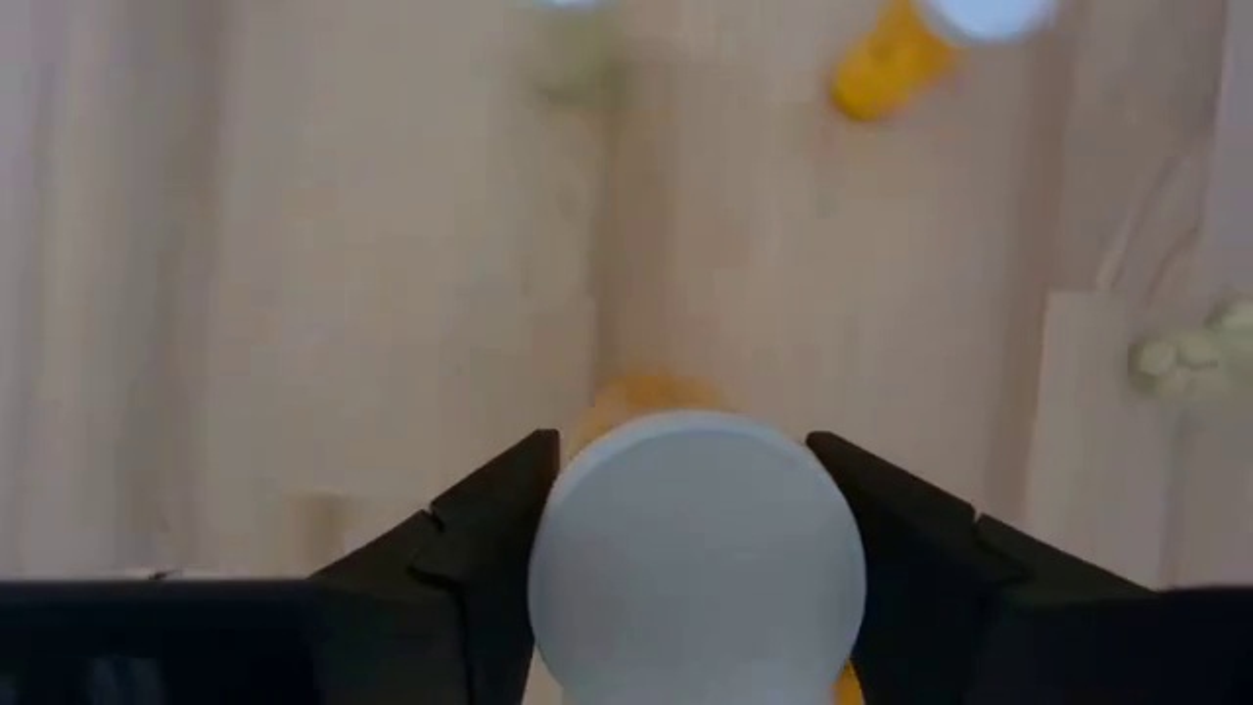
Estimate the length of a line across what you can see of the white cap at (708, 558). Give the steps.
Real size ≈ 3.9 cm
Edge pixels: (531, 558), (862, 558)
Size in pixels = 862 - 531 = 331 px
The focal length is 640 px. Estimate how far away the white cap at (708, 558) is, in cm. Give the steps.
Distance from the camera = focal length × real size / size in pixels = 640 × 3.9 / 331 = 7.5 cm
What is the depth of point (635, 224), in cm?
19.0
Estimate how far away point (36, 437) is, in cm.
18.0
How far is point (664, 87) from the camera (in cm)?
18.9
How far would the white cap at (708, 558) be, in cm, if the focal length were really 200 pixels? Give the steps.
Distance from the camera = focal length × real size / size in pixels = 200 × 3.9 / 331 = 2.4 cm
